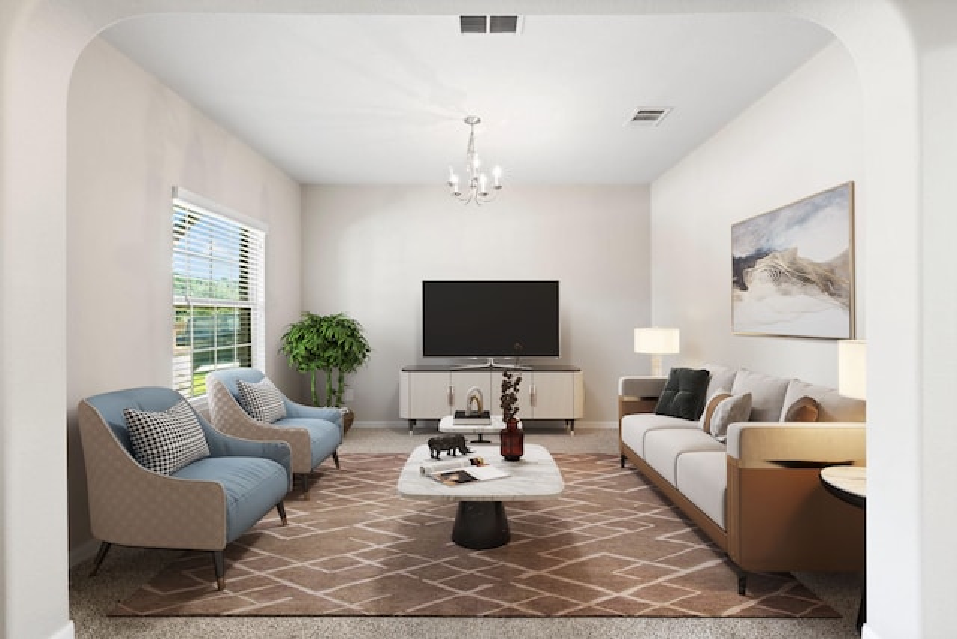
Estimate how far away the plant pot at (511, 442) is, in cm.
350.8
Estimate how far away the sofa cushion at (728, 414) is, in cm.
361.7
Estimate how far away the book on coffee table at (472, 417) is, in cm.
489.5
